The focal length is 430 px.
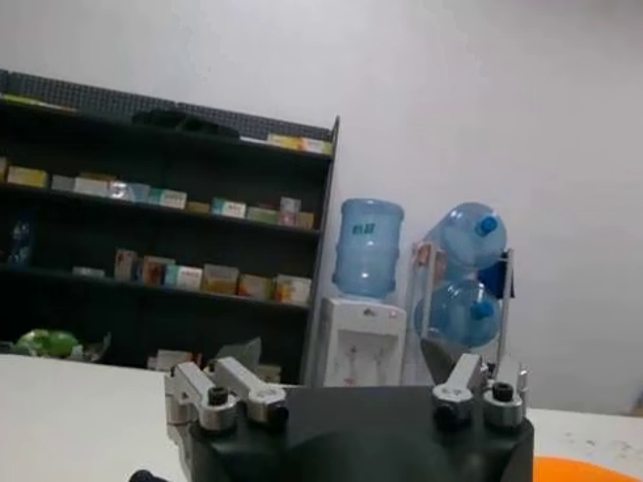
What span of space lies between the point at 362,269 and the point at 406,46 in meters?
1.194

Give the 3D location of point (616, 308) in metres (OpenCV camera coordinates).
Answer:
(1.534, 0.351, 2.200)

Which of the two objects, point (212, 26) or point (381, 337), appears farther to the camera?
point (212, 26)

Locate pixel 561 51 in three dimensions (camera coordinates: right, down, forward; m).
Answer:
(1.262, -0.995, 2.241)

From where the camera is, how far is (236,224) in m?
1.790

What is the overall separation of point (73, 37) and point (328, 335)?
1779mm

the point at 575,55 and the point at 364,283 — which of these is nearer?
the point at 364,283

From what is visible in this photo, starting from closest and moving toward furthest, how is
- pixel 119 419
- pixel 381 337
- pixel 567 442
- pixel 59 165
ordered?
pixel 119 419
pixel 567 442
pixel 381 337
pixel 59 165

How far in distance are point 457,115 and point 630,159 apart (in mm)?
981

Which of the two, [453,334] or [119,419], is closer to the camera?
[119,419]

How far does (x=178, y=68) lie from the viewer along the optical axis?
2.028 metres

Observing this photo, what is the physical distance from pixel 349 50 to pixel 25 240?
1.659 metres

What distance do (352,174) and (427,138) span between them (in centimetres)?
42.5

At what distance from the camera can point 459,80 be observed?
7.136ft

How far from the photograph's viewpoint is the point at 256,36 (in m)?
2.077

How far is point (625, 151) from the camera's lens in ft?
7.387

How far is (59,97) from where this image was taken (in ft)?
6.327

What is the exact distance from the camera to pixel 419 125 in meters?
2.140

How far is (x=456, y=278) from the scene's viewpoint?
6.022ft

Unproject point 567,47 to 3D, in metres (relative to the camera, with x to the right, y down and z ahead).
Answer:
(1.300, -1.019, 2.246)

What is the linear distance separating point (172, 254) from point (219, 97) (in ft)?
2.523

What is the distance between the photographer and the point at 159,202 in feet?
5.853

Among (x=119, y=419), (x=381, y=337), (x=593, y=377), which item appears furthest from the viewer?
(x=593, y=377)
